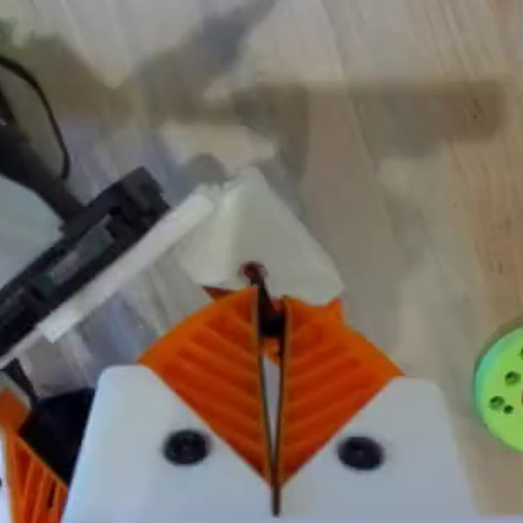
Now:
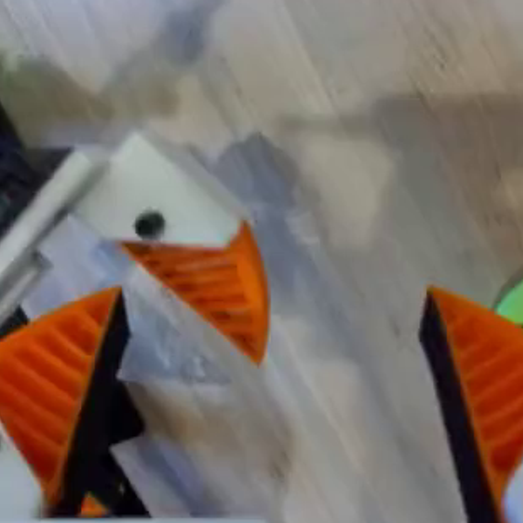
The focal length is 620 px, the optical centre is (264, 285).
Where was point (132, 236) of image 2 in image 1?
[229, 280]
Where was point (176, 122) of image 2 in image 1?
[198, 131]
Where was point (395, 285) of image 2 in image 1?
[394, 320]
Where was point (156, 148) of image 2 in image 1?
[273, 192]
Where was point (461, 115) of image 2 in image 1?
[483, 167]
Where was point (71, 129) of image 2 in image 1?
[79, 121]
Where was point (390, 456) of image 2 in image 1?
hidden
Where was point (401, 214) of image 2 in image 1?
[412, 253]
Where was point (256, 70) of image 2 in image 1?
[291, 90]
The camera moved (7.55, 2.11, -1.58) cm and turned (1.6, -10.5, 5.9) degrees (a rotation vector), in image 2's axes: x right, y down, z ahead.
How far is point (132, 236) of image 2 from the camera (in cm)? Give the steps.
Same point in image 1: (229, 280)
Lens distortion: small
With the camera's turn undone = (229, 280) rotated by (-1.6, 10.5, -5.9) degrees = (343, 295)
Shift in x = 343 - 132 = 211 px
Pixels from centre = 343 - 264 = 79 px
Depth = (focal length · move right - pixels from centre · move ahead) / shift = (620 · 7.55 - 79 · (-1.58)) / 211 = (4681 - (-124.82)) / 211 = 4805.82 / 211 = 22.8 cm
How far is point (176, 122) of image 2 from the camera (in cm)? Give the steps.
Same point in image 1: (198, 131)
Lens distortion: small
With the camera's turn undone = (198, 131) rotated by (-1.6, 10.5, -5.9) degrees = (297, 152)
Shift in x = 297 - 176 = 121 px
Pixels from centre = 297 - 264 = 33 px
Depth = (focal length · move right - pixels from centre · move ahead) / shift = (620 · 7.55 - 33 · (-1.58)) / 121 = (4681 - (-52.14)) / 121 = 4733.14 / 121 = 39.1 cm
